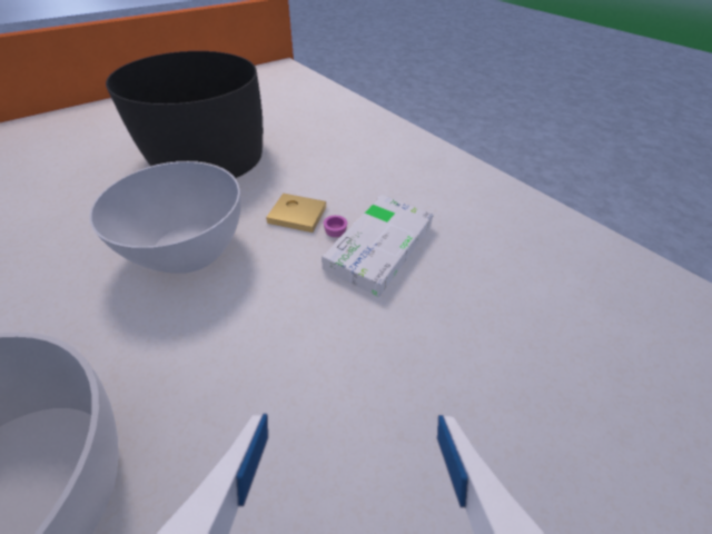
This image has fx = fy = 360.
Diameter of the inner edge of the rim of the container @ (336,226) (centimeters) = 2.2
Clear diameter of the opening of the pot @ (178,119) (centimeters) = 18.4
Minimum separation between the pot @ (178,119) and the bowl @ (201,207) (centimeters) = 4.6
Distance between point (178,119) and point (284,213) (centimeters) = 16.4
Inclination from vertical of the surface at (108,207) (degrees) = 11
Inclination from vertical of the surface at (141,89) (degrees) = 2
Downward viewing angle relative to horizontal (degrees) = 47
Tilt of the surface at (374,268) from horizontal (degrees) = 0
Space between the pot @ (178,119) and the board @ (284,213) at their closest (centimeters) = 8.3
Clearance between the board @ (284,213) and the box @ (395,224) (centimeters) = 4.6
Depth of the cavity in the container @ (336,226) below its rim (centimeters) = 1.1
